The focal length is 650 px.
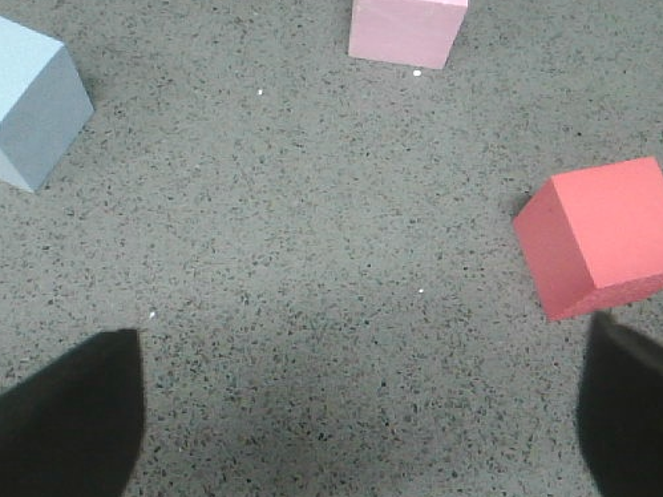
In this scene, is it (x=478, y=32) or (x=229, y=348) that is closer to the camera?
(x=229, y=348)

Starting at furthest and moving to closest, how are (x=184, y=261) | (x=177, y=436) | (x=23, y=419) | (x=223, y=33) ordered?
(x=223, y=33)
(x=184, y=261)
(x=177, y=436)
(x=23, y=419)

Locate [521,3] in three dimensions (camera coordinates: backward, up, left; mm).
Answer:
(-444, 171, -132)

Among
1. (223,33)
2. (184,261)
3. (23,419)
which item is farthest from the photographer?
(223,33)

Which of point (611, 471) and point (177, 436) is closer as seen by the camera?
point (611, 471)

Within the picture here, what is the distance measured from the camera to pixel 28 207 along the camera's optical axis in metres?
0.359

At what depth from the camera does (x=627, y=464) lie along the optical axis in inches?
3.52

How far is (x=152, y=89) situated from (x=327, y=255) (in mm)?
147

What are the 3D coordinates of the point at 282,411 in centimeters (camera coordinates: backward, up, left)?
(-33.1, -8.1, 2.4)

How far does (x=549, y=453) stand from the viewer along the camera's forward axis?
33.4 cm

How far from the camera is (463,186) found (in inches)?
15.23

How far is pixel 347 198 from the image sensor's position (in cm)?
37.7

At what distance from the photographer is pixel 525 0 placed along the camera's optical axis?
17.52 inches

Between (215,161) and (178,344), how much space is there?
0.108m

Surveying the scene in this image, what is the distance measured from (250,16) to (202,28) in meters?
0.032

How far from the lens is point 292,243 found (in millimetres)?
364

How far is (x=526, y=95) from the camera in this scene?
16.37 inches

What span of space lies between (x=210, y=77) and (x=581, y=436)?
34.6 cm

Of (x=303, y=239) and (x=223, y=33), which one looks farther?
(x=223, y=33)

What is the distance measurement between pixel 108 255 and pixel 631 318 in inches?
11.43

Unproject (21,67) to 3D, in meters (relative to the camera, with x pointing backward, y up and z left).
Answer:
(-0.319, 0.087, 0.149)

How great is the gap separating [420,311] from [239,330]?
97mm

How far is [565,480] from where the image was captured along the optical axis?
33.0cm
